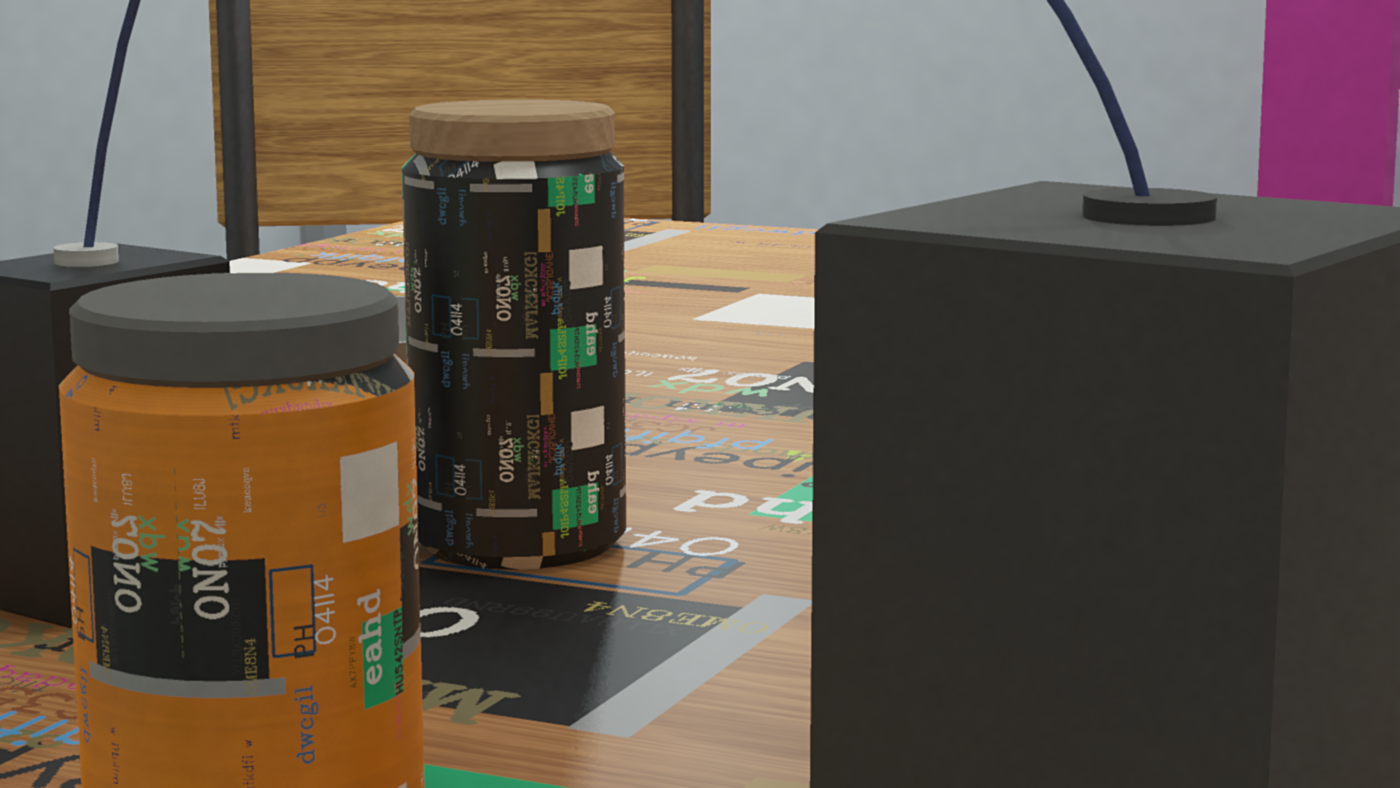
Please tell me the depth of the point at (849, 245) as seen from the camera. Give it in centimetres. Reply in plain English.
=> 52.8 centimeters from the camera.
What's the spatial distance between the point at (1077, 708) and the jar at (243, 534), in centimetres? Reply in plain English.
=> About 18.7 centimeters, straight-line.
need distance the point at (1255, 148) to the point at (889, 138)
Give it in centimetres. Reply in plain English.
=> Roughly 57.5 centimeters in a straight line.
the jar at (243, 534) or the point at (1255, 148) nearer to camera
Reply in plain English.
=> Looks like the jar at (243, 534).
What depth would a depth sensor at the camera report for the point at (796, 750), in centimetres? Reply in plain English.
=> Around 63.4 centimeters.
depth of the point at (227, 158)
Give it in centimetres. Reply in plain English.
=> About 199.2 centimeters.
